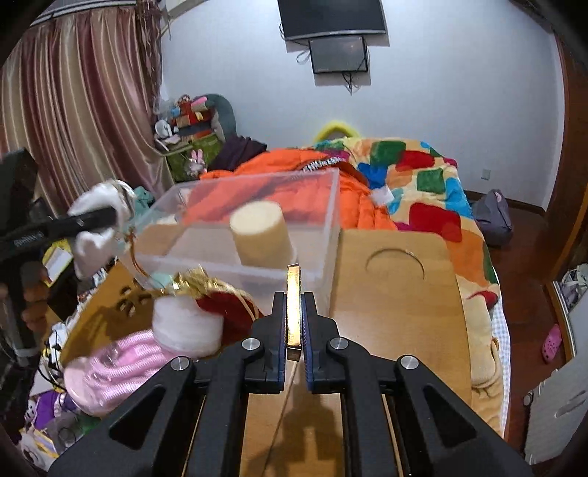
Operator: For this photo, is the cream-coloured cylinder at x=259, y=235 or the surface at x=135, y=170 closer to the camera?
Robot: the cream-coloured cylinder at x=259, y=235
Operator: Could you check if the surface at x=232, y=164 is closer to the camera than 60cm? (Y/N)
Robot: N
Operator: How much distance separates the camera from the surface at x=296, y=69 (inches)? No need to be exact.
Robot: around 53in
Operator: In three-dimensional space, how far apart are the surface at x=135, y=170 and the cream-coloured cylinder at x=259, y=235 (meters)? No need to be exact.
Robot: around 1.96m
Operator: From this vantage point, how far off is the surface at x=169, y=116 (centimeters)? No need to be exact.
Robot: around 163cm
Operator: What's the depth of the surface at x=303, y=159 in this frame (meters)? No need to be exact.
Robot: around 0.45m
